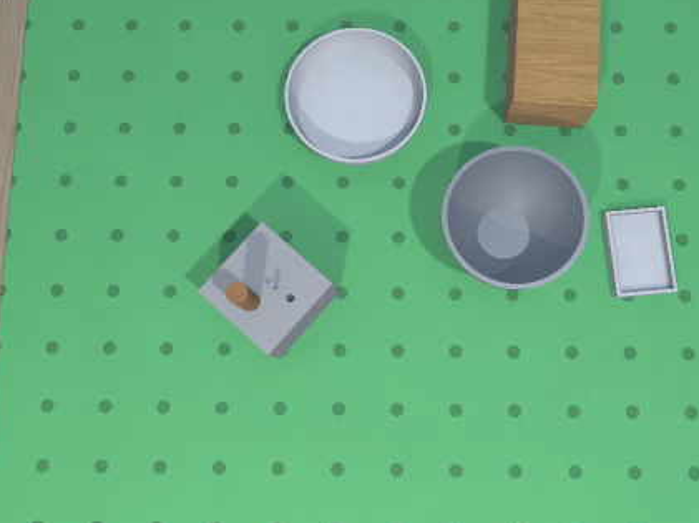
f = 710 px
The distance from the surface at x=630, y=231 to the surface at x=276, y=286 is 31.4 centimetres.
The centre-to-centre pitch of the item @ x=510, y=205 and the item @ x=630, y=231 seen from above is 11.9 centimetres.
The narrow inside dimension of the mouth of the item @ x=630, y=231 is 4.7 centimetres.
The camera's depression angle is 79 deg.
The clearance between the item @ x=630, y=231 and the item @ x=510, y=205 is 4.6 centimetres.
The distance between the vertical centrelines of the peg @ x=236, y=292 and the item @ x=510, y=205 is 22.2 centimetres.
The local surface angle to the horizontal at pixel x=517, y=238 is 0 deg.
